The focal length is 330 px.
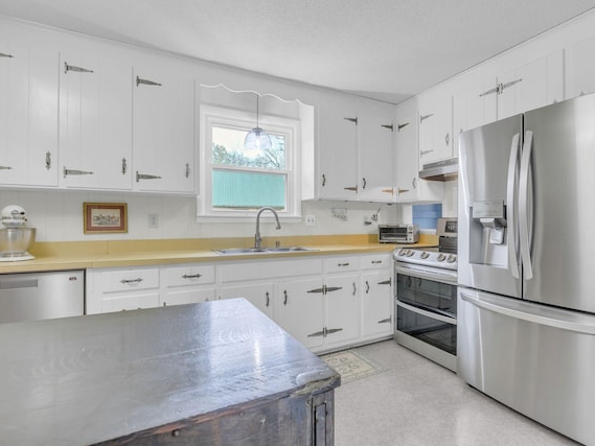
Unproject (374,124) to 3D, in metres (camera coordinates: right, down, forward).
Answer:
(0.83, -1.05, 3.45)

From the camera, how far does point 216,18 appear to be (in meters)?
2.15

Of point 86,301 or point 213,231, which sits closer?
point 86,301

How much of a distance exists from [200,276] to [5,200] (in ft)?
4.81

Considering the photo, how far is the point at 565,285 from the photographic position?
165cm

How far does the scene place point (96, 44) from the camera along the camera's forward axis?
241cm

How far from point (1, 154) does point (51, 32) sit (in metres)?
0.88

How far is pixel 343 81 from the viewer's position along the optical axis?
3067mm

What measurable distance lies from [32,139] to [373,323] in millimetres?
2974

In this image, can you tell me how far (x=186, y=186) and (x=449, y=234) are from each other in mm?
2335

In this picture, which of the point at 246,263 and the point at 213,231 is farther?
the point at 213,231

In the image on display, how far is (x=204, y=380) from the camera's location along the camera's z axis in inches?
26.2

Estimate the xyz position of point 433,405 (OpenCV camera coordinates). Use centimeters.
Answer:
(87, 117, 205)

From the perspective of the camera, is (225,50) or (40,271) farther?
(225,50)

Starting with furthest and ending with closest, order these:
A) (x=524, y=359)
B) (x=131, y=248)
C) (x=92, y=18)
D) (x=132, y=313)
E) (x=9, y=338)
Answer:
1. (x=131, y=248)
2. (x=92, y=18)
3. (x=524, y=359)
4. (x=132, y=313)
5. (x=9, y=338)

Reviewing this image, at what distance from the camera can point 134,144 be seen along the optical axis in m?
2.48

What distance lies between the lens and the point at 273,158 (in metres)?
3.40

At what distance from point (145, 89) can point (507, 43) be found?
2727 mm

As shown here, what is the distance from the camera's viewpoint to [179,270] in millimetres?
2350

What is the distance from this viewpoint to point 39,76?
87.8 inches

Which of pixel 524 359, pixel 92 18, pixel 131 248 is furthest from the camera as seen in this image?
pixel 131 248

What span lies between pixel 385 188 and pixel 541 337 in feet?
6.72

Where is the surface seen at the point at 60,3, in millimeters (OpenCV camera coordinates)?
(-1439, -1335, 2053)
